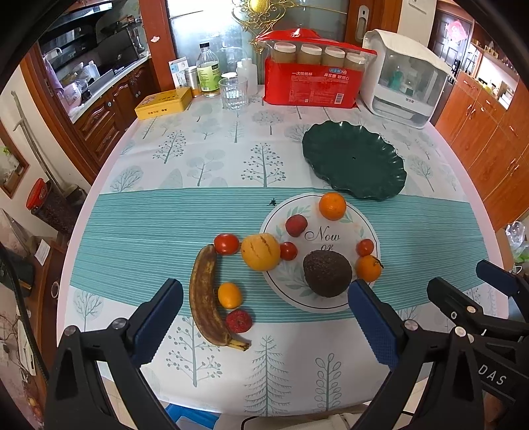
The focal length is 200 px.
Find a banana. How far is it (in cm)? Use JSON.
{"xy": [206, 317], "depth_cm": 22.8}
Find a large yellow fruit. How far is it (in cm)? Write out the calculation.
Pixel: (260, 250)
Opposite edges: (257, 234), (263, 271)
Size in pixels = √((263 − 257)² + (271 − 234)²) = 37 px
Physical size ≈ 4.9 cm
Distance from the camera = focal length × physical size ÷ size in pixels = 200 × 4.9 ÷ 37 = 26.5 cm
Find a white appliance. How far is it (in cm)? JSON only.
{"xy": [403, 84], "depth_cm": 39.6}
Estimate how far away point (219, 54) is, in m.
0.471
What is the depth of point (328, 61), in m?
0.384
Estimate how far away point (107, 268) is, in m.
0.286
